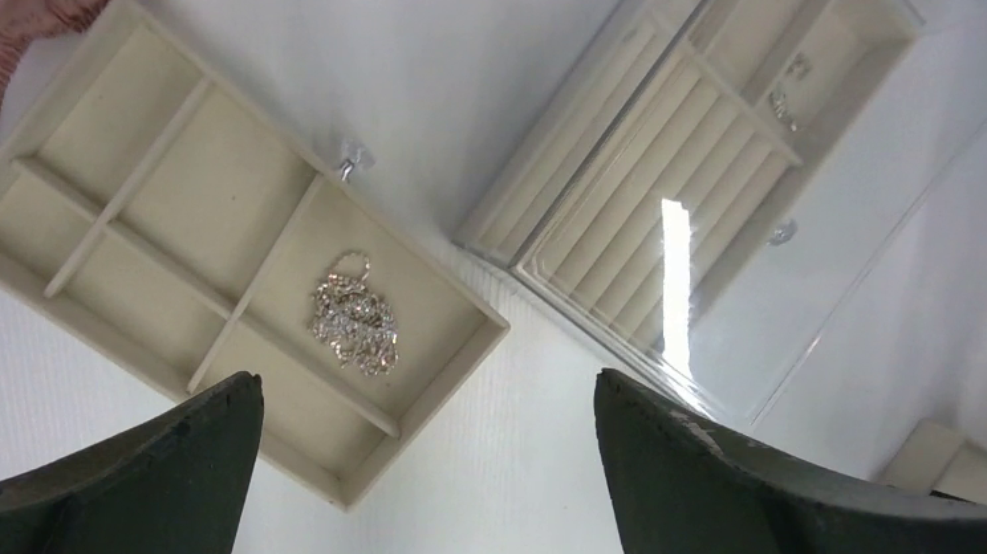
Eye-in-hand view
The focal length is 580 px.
Question: Would the gripper have to move left or right to meet the ridged beige insert located at [645, 206]?
Answer: right

